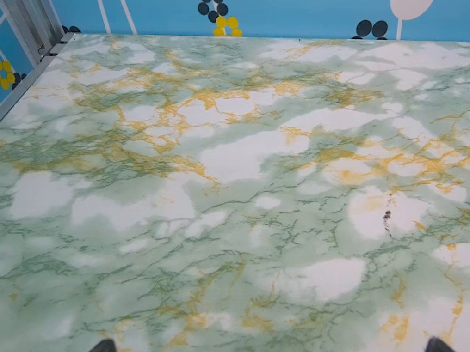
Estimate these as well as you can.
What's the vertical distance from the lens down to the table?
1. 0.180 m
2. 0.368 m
1.
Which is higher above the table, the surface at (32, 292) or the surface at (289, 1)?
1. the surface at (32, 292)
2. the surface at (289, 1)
2.
